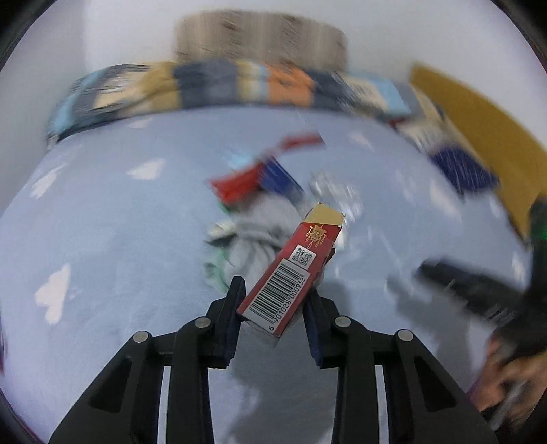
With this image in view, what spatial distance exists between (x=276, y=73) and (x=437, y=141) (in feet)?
2.256

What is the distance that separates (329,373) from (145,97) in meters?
0.844

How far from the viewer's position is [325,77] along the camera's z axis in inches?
24.44

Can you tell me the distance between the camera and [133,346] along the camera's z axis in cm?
5.6

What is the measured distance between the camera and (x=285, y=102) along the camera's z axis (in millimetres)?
650

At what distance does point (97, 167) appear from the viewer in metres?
0.356

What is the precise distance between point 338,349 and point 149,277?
23.4 centimetres

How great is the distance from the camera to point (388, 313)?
8.89 inches

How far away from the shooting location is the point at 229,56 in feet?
2.081

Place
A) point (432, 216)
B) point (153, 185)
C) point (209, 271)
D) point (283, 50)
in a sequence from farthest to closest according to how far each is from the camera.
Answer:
1. point (283, 50)
2. point (432, 216)
3. point (153, 185)
4. point (209, 271)

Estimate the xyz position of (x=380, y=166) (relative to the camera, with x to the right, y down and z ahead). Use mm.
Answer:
(278, -157, 475)

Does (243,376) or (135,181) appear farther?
(135,181)

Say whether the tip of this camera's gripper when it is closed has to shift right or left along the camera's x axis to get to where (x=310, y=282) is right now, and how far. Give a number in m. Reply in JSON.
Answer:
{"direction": "right", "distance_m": 0.018}

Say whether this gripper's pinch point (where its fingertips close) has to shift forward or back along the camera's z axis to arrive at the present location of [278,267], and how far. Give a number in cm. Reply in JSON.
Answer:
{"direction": "back", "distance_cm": 3.0}

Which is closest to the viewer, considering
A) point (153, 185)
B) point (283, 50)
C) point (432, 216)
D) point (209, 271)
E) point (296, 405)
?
point (296, 405)

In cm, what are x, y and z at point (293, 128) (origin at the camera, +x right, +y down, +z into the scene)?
(6.0, -27.7, 54.3)

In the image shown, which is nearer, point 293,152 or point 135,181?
point 135,181

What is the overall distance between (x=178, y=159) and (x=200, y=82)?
0.390m

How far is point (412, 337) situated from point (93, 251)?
1.178 ft

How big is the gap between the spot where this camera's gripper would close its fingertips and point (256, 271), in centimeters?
8.7

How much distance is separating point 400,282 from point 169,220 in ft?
1.143

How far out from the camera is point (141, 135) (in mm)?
457

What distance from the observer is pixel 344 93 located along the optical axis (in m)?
0.639

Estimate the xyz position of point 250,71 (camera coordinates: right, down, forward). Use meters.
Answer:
(-0.075, -0.530, 0.567)

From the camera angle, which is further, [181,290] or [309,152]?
[309,152]

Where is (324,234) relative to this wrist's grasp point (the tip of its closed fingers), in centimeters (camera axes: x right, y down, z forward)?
(2.9, -3.1, -1.5)

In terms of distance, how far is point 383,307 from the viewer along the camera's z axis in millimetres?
231
